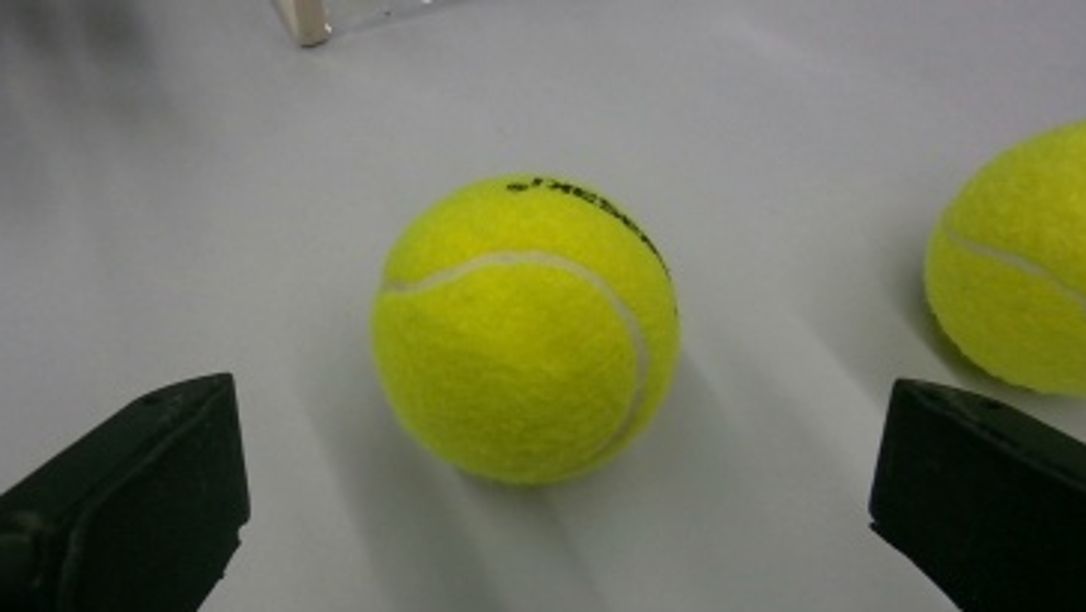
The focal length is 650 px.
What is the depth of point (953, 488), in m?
0.077
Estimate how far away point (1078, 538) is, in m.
0.063
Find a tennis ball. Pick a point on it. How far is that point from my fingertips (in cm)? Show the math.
Where the fingertips would meet: pixel (554, 395), depth ≈ 11.2 cm
Tennis ball: pixel (529, 320), depth ≈ 11.2 cm
Ahead = object depth - fingertip depth = 11.2 - 11.2 = 0.0 cm
Right of the fingertips ≈ -0.4 cm
Down from the fingertips ≈ -1.3 cm
Total distance = √(ahead² + right² + down²) = √(0.0² + (-0.4)² + (-1.3)²) = 1.4 cm
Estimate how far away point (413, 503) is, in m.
0.159
